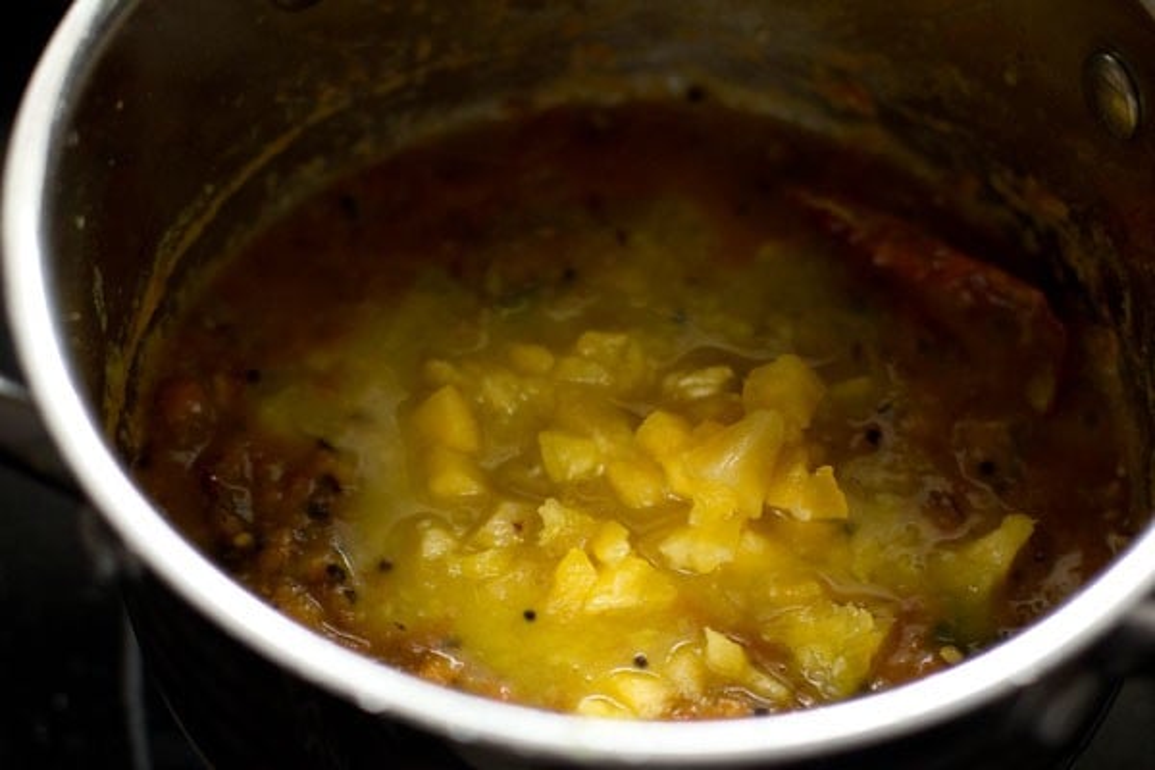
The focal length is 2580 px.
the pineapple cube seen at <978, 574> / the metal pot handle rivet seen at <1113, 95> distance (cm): 7
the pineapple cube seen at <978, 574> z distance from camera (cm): 35
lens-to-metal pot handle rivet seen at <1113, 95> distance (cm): 36
